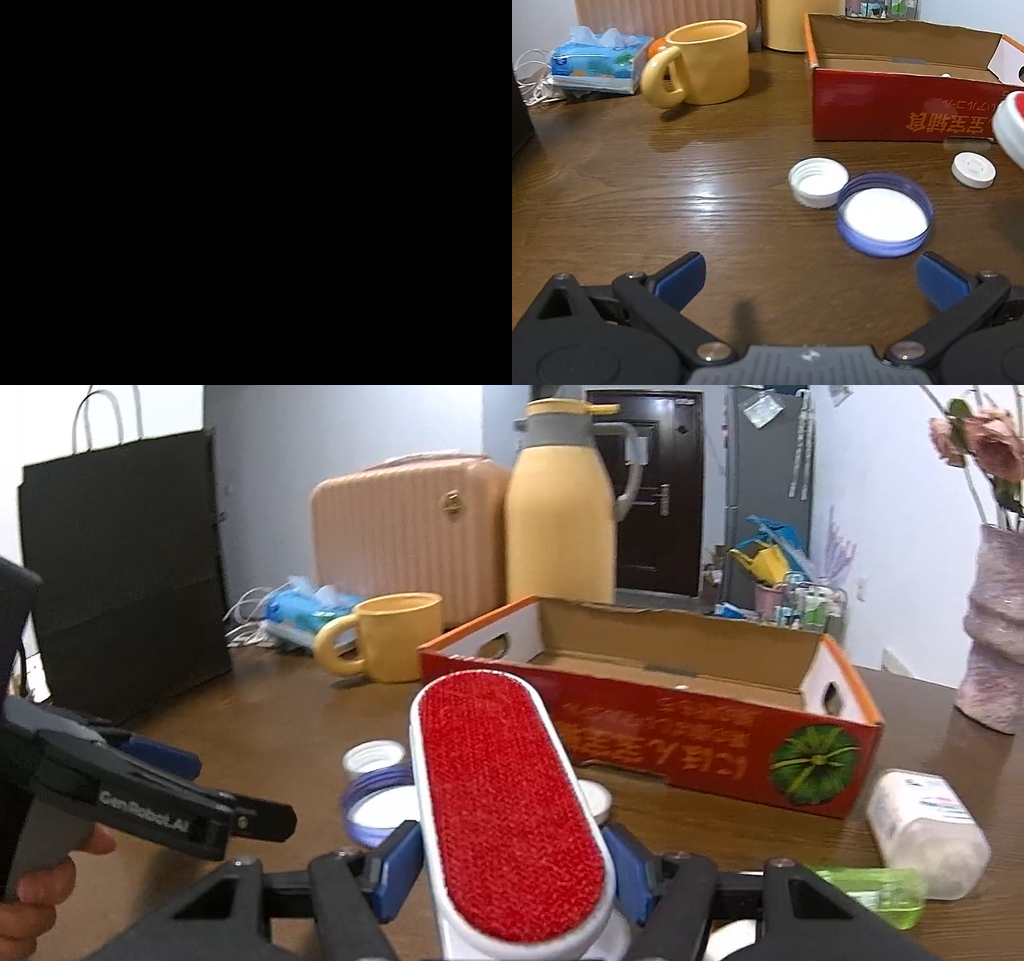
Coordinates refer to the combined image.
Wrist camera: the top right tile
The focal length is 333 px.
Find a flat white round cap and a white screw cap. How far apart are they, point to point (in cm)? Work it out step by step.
Flat white round cap: pixel (974, 171), depth ≈ 26.7 cm
White screw cap: pixel (815, 182), depth ≈ 24.2 cm
Difference across the image ≈ 13.9 cm
Depth difference = 26.7 - 24.2 = 2.5 cm
Straight-line distance = √(difference across the image² + depth difference²) = √(13.9² + 2.5²) = 14.1 cm
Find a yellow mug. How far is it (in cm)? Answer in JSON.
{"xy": [708, 68], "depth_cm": 33.5}
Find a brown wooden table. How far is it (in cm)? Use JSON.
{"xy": [637, 188], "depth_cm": 25.2}
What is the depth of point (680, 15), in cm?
43.9
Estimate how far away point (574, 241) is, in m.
0.203
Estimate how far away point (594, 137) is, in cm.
31.2
